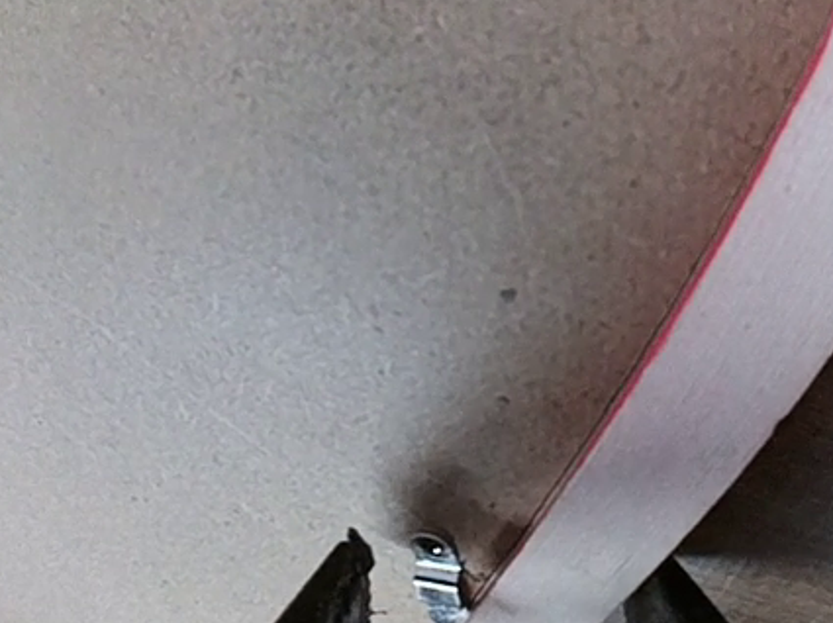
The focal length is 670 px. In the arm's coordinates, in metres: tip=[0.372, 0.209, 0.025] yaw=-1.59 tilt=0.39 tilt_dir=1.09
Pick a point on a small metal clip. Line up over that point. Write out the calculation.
Small metal clip: pixel (441, 575)
Spot straight below the gripper: (498, 579)
Gap right in the picture ≈ -0.009 m
Gap up in the picture ≈ -0.001 m
Picture right, in the arm's axes = (cos(yaw), sin(yaw)) = (cos(-1.59), sin(-1.59)) = (-0.019, -1.000)
Picture up, in the arm's axes = (-sin(yaw), cos(yaw)) = (1.000, -0.019)
Move = gap right * picture right + gap up * picture up = -0.009 * (-0.019, -1.000) + (-0.001) * (1.000, -0.019) = (-0.001, 0.009) m
Goal = tip + move = (0.372, 0.209) + (-0.001, 0.009) = (0.371, 0.218) m
Distance to move = sqrt((-0.001)^2 + 0.009^2) = 0.009 m
Lined up before moving (within 0.02 m)? 0.009 < 0.02, so yes
